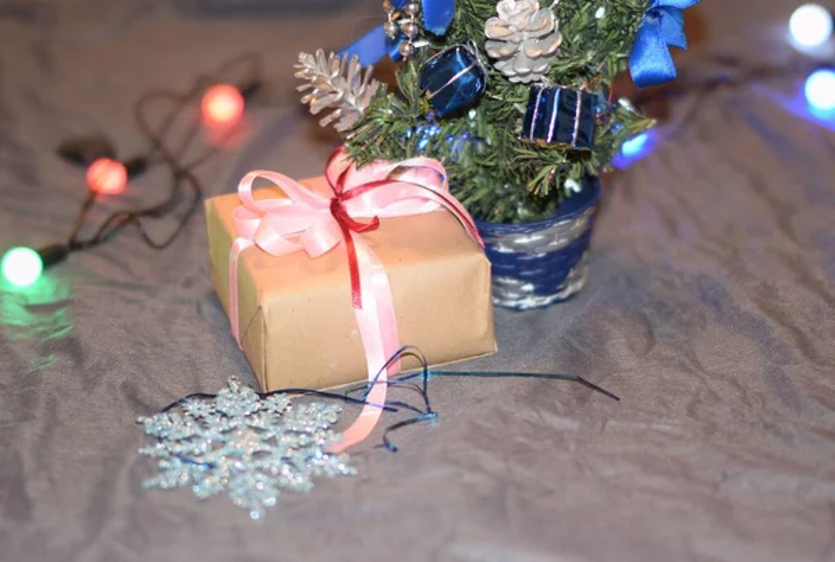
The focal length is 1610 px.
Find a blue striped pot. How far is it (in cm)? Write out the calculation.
Position in the image: (542, 253)
Endpoints: (493, 301), (599, 199)
Size in pixels = √((599 − 493)² + (301 − 199)²) = 147 px
True size ≈ 8.5 cm
Distance = focal length × true size / size in pixels = 1610 × 8.5 / 147 = 93.1 cm
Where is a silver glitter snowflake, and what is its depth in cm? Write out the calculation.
Position in the image: (244, 445)
Endpoints: (141, 448), (347, 456)
Size in pixels = √((347 − 141)² + (456 − 448)²) = 206 px
True size ≈ 10.6 cm
Distance = focal length × true size / size in pixels = 1610 × 10.6 / 206 = 82.8 cm
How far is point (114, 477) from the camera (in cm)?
81.1
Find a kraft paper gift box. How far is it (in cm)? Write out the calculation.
Position in the image: (323, 309)
Endpoints: (220, 298), (490, 295)
Size in pixels = √((490 − 220)² + (298 − 295)²) = 270 px
True size ≈ 14.5 cm
Distance = focal length × true size / size in pixels = 1610 × 14.5 / 270 = 86.5 cm
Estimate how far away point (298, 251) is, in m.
0.873
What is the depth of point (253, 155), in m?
1.148
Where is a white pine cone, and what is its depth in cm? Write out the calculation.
Position in the image: (336, 88)
Endpoints: (299, 56), (363, 110)
Size in pixels = √((363 − 299)² + (110 − 56)²) = 84 px
True size ≈ 4.5 cm
Distance = focal length × true size / size in pixels = 1610 × 4.5 / 84 = 86.2 cm
